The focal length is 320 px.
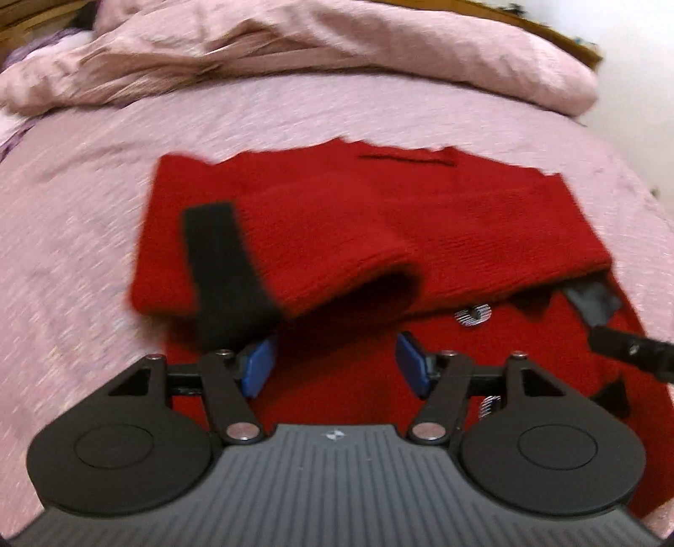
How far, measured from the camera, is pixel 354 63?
55.4 centimetres

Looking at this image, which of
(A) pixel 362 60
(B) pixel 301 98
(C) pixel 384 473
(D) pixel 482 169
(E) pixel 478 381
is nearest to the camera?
(C) pixel 384 473

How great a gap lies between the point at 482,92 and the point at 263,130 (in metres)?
0.541

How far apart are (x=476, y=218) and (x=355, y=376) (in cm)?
18.8

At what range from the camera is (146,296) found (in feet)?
0.511

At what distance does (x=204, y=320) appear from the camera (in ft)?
0.441

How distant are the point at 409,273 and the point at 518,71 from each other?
74.4 cm

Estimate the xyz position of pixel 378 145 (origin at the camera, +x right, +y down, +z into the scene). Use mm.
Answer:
(53, -152, 379)

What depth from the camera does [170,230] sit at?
0.183 m

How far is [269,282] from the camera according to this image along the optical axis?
0.502 ft

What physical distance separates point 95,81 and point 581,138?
1109 mm

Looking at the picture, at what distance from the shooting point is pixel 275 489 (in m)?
0.044

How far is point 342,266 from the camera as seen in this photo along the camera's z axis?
5.94 inches

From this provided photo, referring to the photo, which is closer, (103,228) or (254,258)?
(254,258)

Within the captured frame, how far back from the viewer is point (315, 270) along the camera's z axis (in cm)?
15.4

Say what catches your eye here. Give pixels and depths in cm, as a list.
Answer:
- silver button (474, 314): 21.1 cm
- red knit cardigan (442, 236): 23.6 cm
- crumpled pink duvet (295, 55): 50.9 cm

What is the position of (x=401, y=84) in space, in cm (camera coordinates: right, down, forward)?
(12.9, -36.2, 54.9)

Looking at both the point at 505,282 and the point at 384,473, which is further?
the point at 505,282
